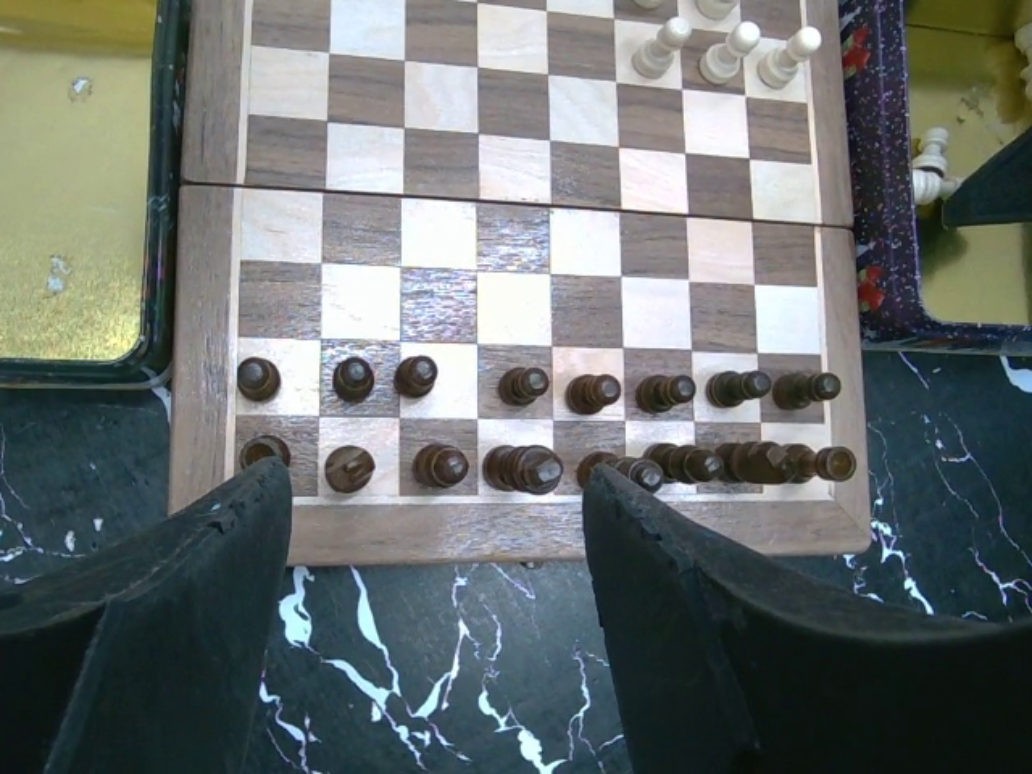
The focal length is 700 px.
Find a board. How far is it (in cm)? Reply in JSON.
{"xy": [460, 218], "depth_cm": 28.0}
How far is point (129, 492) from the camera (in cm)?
27.3
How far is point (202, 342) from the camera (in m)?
0.259
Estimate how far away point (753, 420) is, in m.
0.293
